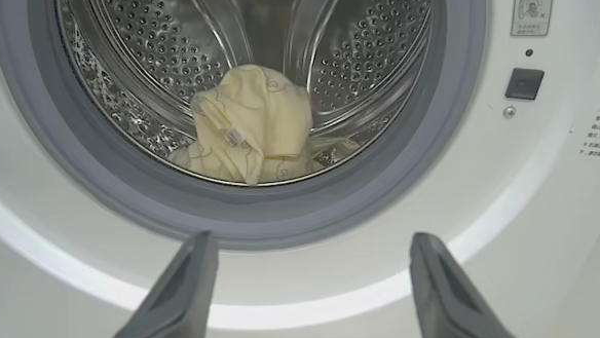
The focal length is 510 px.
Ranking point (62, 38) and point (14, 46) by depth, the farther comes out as point (62, 38).
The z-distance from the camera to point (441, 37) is 34.5 cm.
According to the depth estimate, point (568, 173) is 37.6 cm from the camera.
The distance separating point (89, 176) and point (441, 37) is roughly 28.5 cm.
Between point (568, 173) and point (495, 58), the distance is 10.9 cm.
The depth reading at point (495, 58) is 34.7 cm.
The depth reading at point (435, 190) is 40.9 cm.
